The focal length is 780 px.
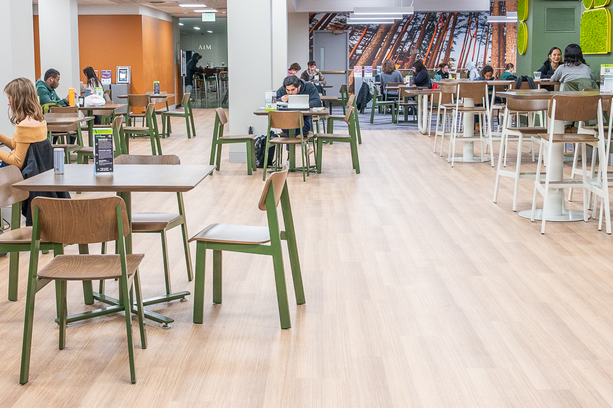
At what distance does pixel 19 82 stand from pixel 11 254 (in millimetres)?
1355

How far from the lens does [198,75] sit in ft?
89.2

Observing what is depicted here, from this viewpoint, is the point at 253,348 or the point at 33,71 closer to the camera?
the point at 253,348

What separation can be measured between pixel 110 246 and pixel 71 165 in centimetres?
136

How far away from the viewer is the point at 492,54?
962 inches

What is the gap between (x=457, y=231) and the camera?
6164 mm

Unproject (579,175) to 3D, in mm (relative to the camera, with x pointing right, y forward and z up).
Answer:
(2976, 8479, 318)

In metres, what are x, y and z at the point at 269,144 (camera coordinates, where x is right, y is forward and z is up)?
(-0.43, 8.92, 0.70)

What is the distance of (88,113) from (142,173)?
279 inches

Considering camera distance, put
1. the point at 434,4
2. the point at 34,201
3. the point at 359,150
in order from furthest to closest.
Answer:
the point at 434,4
the point at 359,150
the point at 34,201

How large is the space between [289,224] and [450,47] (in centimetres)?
2217

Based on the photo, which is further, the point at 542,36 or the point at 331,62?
the point at 331,62

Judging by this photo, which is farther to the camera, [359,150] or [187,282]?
[359,150]

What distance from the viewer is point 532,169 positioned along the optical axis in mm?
8981

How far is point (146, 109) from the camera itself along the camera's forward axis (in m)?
10.8

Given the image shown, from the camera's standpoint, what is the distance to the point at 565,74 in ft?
28.4

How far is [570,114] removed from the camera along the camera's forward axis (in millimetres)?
5891

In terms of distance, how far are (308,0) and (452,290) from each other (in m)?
17.8

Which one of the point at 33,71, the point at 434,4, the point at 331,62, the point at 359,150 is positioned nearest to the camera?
the point at 33,71

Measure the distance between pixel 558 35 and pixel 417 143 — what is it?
11.8 ft

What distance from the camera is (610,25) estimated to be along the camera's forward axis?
1044cm

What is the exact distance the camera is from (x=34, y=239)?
126 inches

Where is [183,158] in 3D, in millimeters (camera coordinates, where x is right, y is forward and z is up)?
(-1774, 11152, 657)
